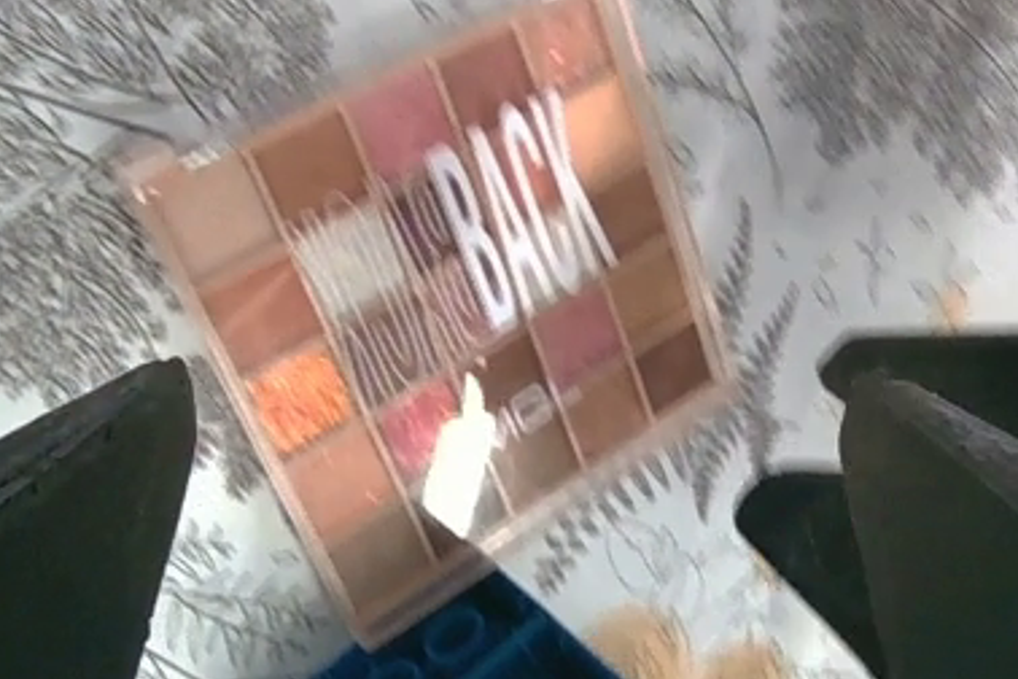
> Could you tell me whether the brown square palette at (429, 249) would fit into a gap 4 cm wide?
no
